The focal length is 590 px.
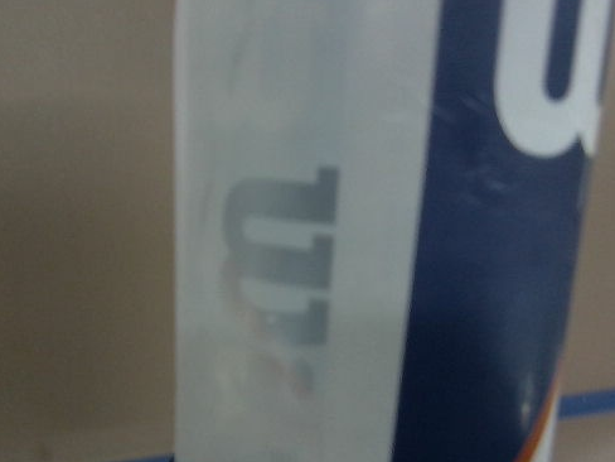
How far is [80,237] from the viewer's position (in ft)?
0.66

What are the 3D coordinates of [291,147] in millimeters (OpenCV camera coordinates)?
(-2, -11, 77)

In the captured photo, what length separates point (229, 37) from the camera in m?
0.08

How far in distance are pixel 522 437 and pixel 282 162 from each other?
0.08m

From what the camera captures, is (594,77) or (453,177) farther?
(594,77)

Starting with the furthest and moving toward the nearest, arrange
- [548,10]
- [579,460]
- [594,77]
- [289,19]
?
[579,460] > [548,10] > [594,77] > [289,19]

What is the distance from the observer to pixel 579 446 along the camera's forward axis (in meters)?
0.27

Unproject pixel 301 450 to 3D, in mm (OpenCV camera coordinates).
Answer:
(-1, 31, 83)

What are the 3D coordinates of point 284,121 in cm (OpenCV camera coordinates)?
(-0.3, -1.4, 7.7)

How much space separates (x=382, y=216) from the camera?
7.8 centimetres

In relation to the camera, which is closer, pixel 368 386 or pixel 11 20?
pixel 368 386

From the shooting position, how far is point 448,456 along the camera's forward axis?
88 mm

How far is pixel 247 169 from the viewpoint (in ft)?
0.26

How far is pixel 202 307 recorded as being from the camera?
0.09 meters

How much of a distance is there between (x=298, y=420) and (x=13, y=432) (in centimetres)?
16.0

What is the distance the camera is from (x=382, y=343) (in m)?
0.08

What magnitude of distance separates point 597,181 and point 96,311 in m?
0.21

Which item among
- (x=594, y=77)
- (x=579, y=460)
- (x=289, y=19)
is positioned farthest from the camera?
(x=579, y=460)

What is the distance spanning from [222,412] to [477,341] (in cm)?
4.1

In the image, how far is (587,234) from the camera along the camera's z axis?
0.26m

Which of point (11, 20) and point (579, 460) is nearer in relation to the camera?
point (11, 20)

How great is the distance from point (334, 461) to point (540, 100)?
13.0 cm

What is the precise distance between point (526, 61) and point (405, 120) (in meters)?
0.10
